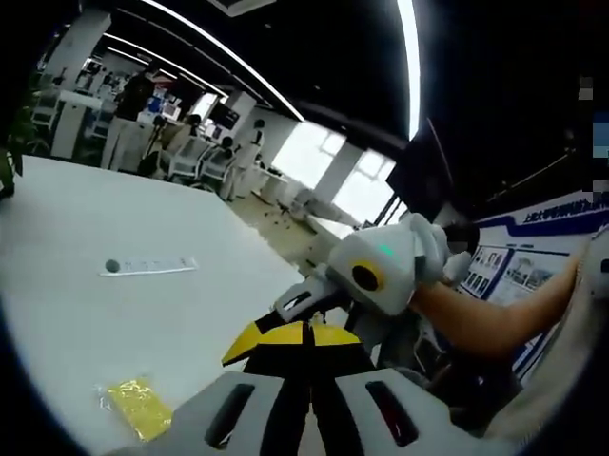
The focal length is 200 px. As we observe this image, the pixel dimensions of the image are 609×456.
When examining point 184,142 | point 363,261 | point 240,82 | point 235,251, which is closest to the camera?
point 363,261

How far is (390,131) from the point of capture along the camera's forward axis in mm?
3628

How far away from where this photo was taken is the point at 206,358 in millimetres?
284

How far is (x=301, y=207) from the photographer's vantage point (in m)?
4.782

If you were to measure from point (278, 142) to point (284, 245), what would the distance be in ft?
11.721

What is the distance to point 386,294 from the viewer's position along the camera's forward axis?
128mm

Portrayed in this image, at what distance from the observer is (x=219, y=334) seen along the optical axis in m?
0.357

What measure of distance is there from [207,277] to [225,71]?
6.040 metres

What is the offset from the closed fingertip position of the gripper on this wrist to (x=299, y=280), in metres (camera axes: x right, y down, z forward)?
(-0.036, 0.162, 0.677)

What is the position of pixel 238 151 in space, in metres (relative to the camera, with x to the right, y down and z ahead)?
(-1.192, -1.307, 3.101)

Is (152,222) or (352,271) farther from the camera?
(152,222)

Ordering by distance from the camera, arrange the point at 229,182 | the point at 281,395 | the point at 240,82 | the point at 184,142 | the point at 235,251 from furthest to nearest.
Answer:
the point at 240,82 → the point at 229,182 → the point at 184,142 → the point at 235,251 → the point at 281,395

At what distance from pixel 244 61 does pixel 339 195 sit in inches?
153.41

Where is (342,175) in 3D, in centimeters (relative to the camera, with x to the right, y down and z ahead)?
(85.3, -135.8, 497.8)

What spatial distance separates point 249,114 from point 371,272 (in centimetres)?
710.0

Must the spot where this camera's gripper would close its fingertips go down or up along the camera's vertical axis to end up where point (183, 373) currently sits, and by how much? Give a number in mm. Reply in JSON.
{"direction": "down", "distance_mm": 197}

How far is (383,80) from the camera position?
2264 millimetres

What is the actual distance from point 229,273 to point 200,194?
62.0cm

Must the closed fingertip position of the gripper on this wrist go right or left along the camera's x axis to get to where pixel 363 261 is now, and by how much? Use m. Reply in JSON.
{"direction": "right", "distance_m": 0.039}

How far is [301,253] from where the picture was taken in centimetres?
342.0

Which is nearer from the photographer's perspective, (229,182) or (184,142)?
(184,142)

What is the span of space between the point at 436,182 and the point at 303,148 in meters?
4.937

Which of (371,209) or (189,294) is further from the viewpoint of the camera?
(371,209)

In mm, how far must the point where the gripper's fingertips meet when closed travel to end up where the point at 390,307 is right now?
64

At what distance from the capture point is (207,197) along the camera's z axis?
1.018 m

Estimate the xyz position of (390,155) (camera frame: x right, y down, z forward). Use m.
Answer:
(1.994, -1.781, 4.392)

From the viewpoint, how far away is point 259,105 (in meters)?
5.702
